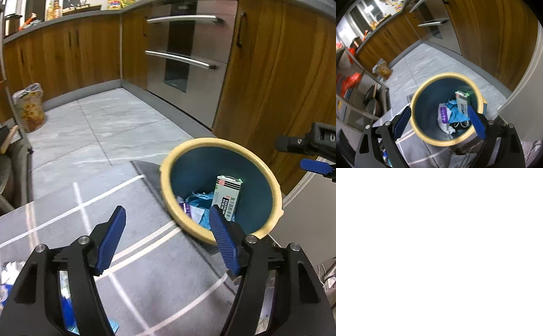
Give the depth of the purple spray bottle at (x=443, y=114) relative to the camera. Around 406 mm.
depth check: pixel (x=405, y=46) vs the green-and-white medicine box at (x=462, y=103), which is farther I'd go with pixel (x=405, y=46).
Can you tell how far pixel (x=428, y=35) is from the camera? Around 829 mm.
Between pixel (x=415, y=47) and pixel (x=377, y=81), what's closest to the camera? Pixel (x=377, y=81), by the look of it.
